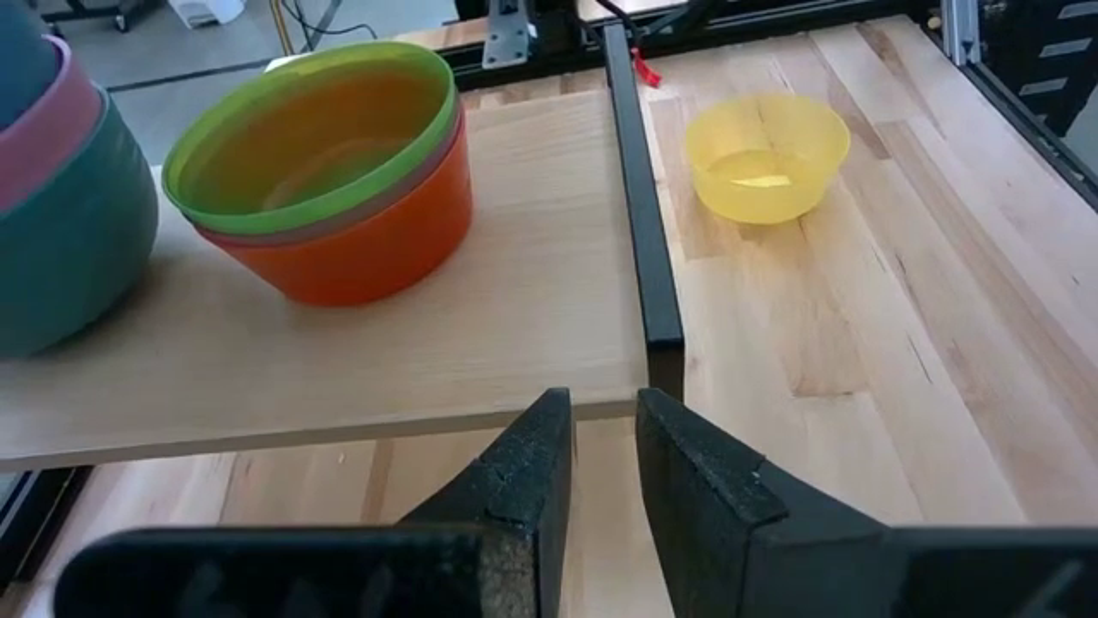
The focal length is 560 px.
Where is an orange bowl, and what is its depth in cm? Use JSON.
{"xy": [355, 265], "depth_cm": 20.8}
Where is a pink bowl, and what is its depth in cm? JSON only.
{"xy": [47, 134], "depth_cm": 19.7}
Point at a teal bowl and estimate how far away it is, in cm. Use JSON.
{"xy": [78, 232], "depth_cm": 21.5}
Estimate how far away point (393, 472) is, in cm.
34.5
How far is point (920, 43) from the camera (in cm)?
53.9
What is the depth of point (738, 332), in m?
0.365
